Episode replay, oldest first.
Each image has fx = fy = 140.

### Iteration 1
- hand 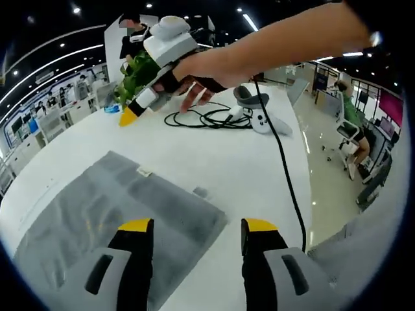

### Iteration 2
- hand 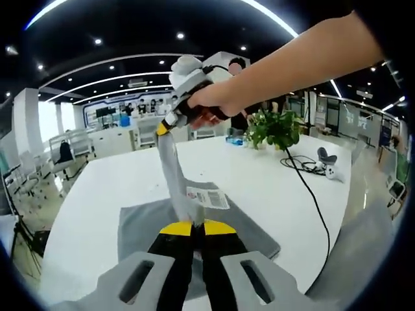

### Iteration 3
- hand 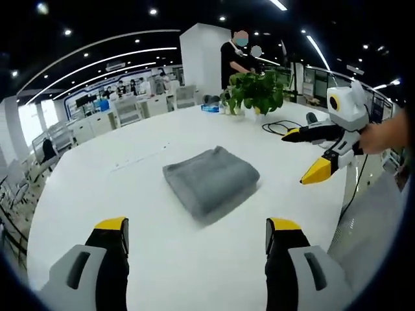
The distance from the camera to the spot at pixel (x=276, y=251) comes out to 0.064 m.
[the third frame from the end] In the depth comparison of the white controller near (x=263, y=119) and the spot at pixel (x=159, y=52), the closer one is the spot at pixel (x=159, y=52).
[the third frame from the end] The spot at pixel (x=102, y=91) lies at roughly 1.765 m from the camera.
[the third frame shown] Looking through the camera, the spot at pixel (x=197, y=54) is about 2.621 m away.
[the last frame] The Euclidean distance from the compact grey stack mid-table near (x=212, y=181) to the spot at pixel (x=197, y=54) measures 3.435 m.
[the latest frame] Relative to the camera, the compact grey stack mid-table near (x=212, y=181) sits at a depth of 0.297 m.
